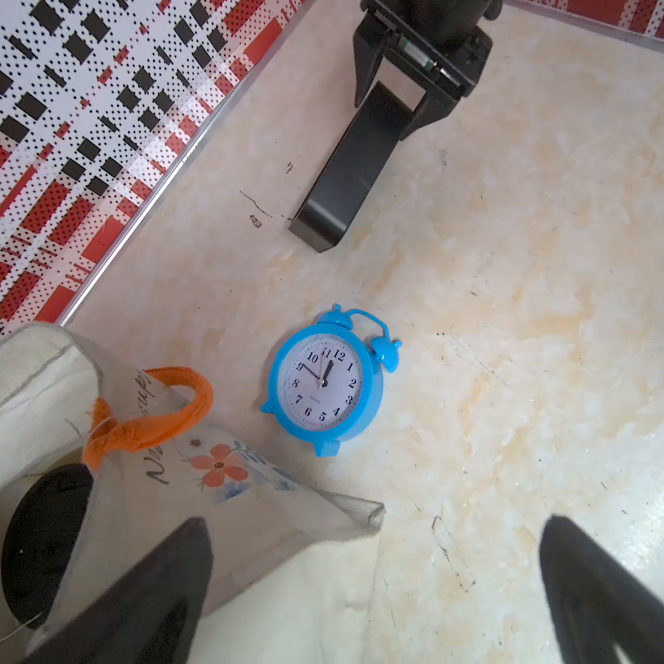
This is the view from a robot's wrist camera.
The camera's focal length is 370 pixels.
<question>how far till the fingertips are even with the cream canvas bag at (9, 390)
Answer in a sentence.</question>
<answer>The forward offset of the cream canvas bag from the gripper's fingertips along the gripper's pointing direction is 4.6in.</answer>
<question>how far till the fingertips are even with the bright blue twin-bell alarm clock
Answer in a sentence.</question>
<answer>The forward offset of the bright blue twin-bell alarm clock from the gripper's fingertips along the gripper's pointing direction is 9.3in.</answer>
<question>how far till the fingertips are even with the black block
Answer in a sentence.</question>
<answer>The forward offset of the black block from the gripper's fingertips along the gripper's pointing direction is 12.1in.</answer>
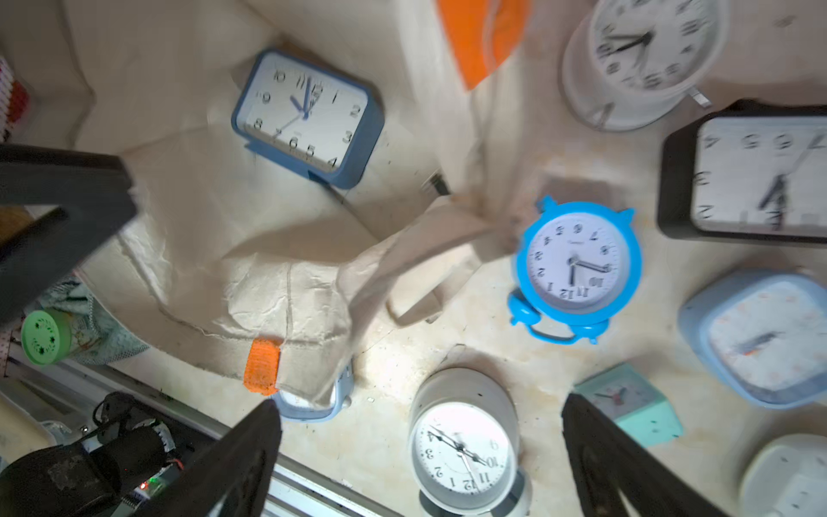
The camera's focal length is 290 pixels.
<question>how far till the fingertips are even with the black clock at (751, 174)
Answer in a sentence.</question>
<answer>The forward offset of the black clock at (751, 174) from the gripper's fingertips along the gripper's pointing direction is 7.1in.</answer>
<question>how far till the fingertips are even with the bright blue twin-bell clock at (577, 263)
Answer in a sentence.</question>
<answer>The forward offset of the bright blue twin-bell clock at (577, 263) from the gripper's fingertips along the gripper's pointing direction is 6.8in.</answer>
